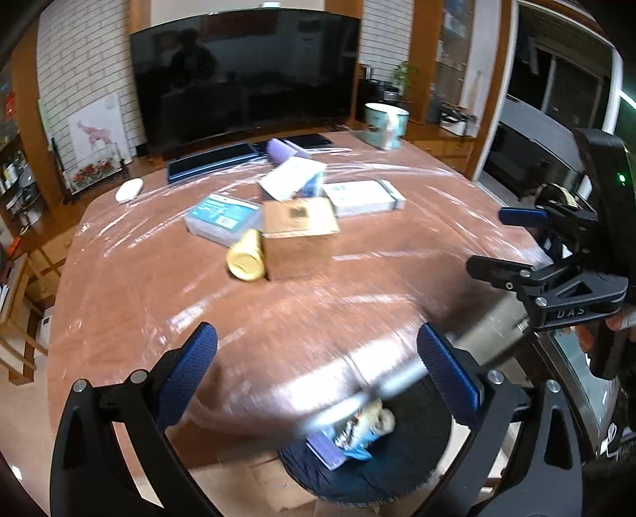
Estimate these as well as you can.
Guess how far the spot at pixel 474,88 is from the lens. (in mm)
1523mm.
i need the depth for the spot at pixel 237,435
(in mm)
127mm.
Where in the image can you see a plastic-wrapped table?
320,282
